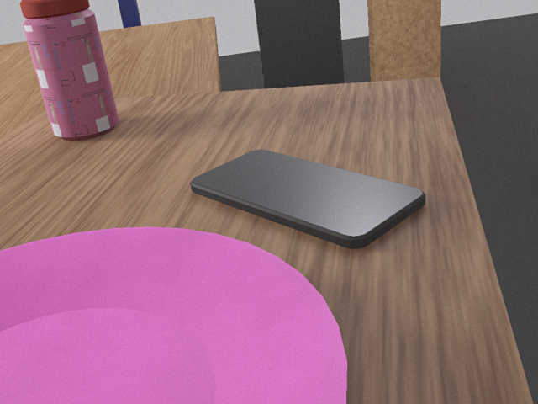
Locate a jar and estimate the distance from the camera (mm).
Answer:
[70, 67], 550 mm

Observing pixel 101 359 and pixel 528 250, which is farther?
pixel 528 250

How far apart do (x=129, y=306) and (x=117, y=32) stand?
3.160ft

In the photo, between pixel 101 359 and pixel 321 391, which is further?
pixel 101 359

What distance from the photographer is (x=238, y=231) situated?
0.382 meters

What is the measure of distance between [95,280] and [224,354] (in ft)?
0.327

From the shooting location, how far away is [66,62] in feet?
1.797

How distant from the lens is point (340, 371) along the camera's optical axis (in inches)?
8.93

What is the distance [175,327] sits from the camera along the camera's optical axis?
0.293m

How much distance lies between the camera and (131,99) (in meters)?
0.700

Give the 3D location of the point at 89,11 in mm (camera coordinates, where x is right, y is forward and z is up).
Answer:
(-165, 559, 175)

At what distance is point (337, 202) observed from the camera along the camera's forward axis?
384 mm

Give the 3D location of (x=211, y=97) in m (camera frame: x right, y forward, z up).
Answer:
(-0.064, 0.671, 0.115)

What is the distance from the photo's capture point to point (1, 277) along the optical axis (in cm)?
33.2

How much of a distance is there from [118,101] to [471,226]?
47.0 cm

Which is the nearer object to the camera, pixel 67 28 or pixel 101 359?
pixel 101 359

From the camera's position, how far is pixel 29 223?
1.406ft

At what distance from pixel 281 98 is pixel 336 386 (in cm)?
45.2
